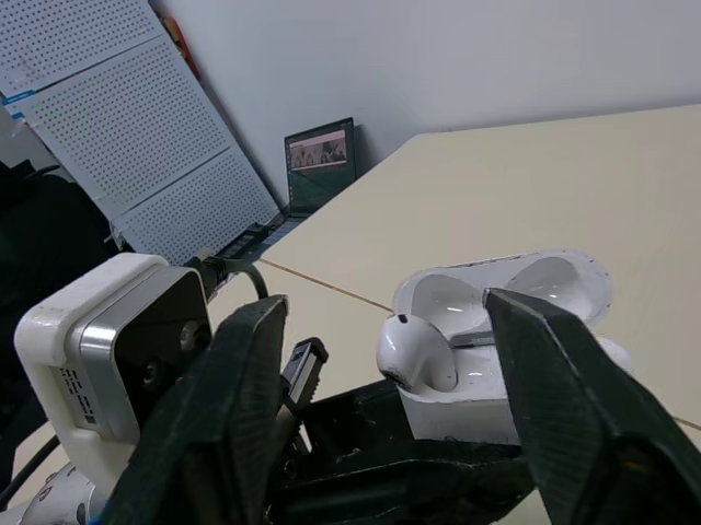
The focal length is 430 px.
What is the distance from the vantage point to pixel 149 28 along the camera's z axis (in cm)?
118.5

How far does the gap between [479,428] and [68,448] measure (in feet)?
0.38

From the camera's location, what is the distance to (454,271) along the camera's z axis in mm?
114

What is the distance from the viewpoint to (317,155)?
3.453ft

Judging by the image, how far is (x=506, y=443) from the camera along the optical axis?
3.81 inches

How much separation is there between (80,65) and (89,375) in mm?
1312

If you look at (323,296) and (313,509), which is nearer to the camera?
(313,509)

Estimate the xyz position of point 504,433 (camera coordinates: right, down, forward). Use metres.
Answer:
(0.035, 0.040, 0.097)

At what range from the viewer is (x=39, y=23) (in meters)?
1.05

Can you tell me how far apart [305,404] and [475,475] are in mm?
80

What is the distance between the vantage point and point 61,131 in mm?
1126

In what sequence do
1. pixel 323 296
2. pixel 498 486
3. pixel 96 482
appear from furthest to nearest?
pixel 323 296 > pixel 96 482 > pixel 498 486

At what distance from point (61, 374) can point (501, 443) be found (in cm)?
11.4

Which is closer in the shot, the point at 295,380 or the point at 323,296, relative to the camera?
the point at 295,380

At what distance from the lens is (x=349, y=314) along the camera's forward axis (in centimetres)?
46.2

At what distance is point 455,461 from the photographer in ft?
0.31

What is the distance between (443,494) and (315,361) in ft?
0.33

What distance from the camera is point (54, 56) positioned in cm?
108.0

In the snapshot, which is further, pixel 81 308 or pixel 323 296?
pixel 323 296

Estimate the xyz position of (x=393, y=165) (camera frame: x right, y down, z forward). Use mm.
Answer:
(77, -176, 780)

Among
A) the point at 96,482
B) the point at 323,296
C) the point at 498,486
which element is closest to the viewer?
the point at 498,486

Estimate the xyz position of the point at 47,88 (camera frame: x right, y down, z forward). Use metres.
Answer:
(-0.784, -0.449, 1.088)

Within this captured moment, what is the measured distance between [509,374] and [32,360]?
0.12m
